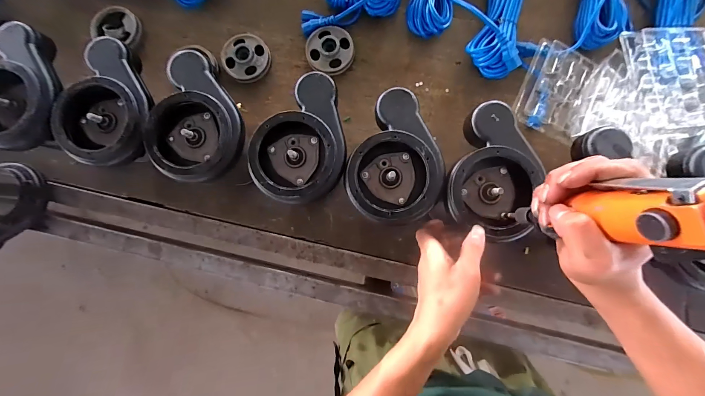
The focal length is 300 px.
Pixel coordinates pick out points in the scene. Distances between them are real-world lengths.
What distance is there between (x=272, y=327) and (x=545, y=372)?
1252mm

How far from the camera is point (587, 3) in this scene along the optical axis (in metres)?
0.55

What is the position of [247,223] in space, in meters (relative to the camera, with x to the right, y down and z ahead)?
(-0.197, 0.048, 0.558)

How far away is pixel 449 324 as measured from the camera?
0.30 meters

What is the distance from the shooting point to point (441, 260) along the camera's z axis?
12.90 inches

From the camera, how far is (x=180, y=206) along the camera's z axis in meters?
0.58

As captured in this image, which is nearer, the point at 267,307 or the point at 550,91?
the point at 550,91

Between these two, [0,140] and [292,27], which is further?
[292,27]

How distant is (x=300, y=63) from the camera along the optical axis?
0.59 metres

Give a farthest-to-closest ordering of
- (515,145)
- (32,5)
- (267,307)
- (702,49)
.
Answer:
(267,307) → (32,5) → (702,49) → (515,145)

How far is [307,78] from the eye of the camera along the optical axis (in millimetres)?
386

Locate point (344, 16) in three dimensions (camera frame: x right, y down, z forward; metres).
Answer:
(-0.015, -0.342, 0.564)

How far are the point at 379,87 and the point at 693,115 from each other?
50.9cm

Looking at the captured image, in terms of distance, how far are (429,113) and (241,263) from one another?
0.45 metres

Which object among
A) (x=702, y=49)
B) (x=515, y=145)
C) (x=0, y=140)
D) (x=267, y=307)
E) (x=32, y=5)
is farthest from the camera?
(x=267, y=307)

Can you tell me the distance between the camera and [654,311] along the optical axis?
0.24 metres

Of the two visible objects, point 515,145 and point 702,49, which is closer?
point 515,145

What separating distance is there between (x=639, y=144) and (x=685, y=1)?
0.30 meters

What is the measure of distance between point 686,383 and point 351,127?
0.51 metres

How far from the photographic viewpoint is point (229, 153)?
38.5cm

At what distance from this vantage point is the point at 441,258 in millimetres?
331

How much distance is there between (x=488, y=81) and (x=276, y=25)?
1.384 ft

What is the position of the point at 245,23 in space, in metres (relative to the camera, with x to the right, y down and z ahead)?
(-0.214, -0.349, 0.596)
